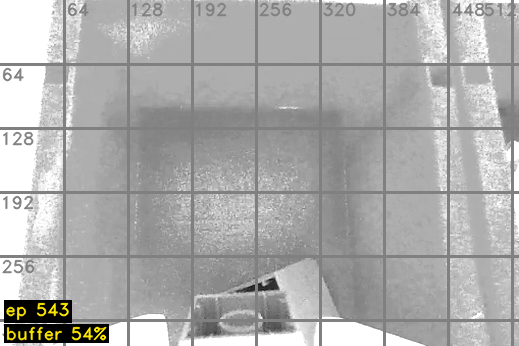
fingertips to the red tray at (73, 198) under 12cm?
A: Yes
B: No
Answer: A: Yes
